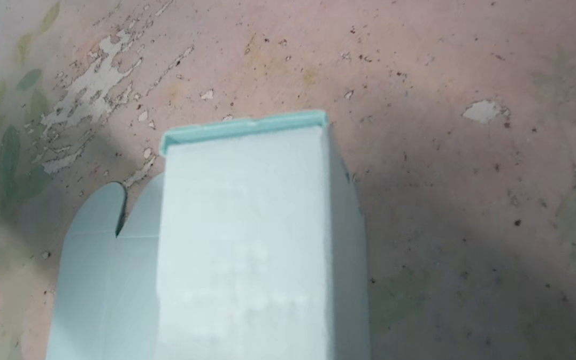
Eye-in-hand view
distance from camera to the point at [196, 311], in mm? 77 millimetres
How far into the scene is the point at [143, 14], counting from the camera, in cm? 26.3 centimetres
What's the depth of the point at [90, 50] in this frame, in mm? 272 millimetres
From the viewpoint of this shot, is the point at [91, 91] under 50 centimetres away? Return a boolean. True
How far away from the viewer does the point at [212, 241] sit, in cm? 8.0 centimetres
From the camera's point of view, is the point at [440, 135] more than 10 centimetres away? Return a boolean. True
